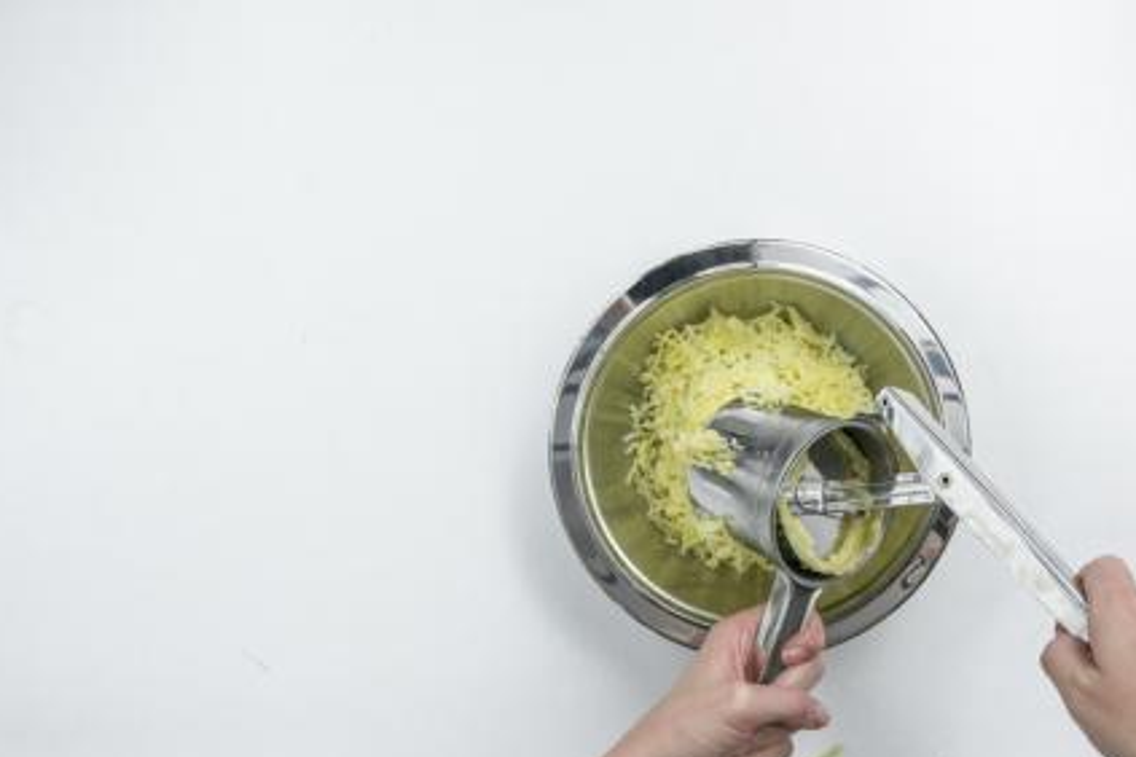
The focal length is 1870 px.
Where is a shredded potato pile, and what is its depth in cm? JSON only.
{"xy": [715, 385], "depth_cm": 106.5}
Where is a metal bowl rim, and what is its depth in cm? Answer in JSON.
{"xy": [678, 283], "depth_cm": 106.7}
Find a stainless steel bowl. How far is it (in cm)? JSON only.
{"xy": [616, 390], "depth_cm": 108.2}
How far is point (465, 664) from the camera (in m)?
1.128
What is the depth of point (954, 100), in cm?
114.5
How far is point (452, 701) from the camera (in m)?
1.124
